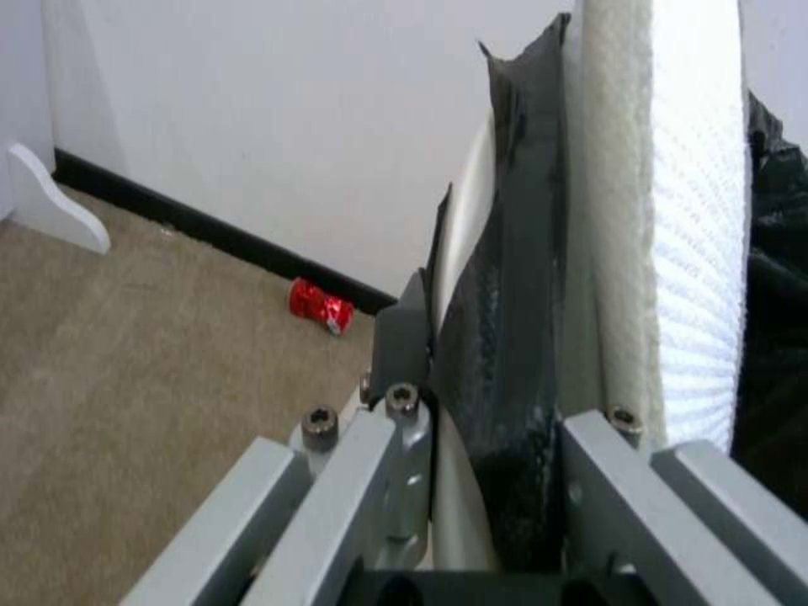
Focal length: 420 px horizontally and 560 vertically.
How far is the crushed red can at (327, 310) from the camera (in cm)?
82.7
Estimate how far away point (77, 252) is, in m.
0.728
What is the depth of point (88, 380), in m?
0.622
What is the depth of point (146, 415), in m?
0.629
